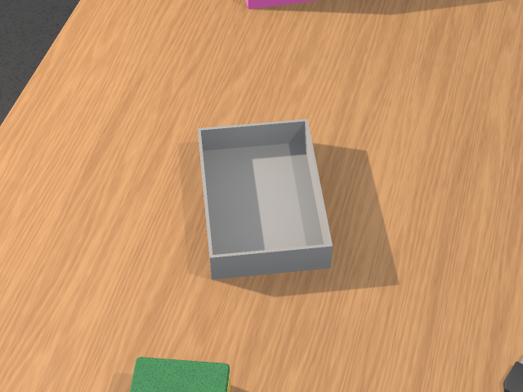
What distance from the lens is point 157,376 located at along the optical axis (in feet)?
2.15

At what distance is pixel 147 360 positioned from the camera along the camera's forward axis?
663 mm

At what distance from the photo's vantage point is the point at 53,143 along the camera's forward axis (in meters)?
0.84

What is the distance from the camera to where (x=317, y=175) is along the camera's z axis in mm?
772

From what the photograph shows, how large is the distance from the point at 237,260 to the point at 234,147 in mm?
135

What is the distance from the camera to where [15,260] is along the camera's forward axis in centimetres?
75.6

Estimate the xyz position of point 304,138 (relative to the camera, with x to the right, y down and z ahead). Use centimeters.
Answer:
(3.7, -5.0, 82.7)

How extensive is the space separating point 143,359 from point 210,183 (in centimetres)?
19.0

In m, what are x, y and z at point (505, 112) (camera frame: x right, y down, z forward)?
(0.219, -0.075, 0.855)

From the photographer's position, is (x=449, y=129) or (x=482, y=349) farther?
(x=449, y=129)

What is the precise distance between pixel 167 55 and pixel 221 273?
0.26m

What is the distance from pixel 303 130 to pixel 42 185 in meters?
0.23

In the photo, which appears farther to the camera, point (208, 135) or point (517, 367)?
point (208, 135)

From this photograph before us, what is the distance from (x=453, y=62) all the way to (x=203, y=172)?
0.919ft

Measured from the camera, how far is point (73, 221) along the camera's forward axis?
0.78 metres

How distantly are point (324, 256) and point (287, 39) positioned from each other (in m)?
0.27

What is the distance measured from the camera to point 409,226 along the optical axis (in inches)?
30.47

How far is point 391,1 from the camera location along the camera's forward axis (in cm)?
95.5

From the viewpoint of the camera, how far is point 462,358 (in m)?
0.70

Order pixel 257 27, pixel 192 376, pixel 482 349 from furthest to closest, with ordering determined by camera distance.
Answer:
pixel 257 27
pixel 482 349
pixel 192 376

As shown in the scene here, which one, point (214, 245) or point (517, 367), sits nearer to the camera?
point (517, 367)

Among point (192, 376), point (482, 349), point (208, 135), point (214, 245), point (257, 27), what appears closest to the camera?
point (192, 376)

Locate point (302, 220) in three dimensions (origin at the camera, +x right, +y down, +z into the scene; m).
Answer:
(0.034, 0.020, 0.775)
